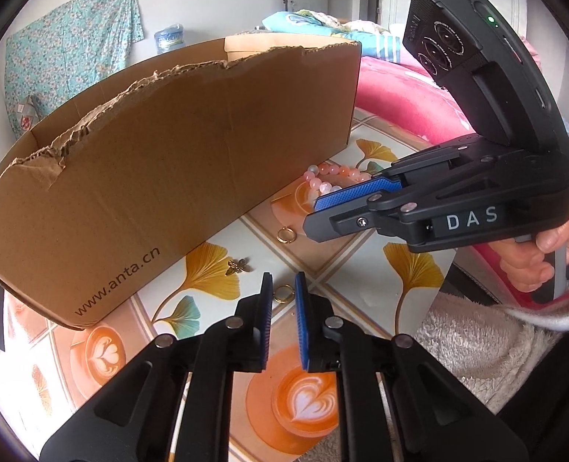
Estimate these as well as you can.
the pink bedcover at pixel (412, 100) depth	27.6 centimetres
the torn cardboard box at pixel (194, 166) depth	10.8 centimetres
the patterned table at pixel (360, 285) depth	12.9 centimetres
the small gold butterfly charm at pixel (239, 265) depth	13.8 centimetres
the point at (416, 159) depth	12.1 centimetres
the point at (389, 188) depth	12.5 centimetres
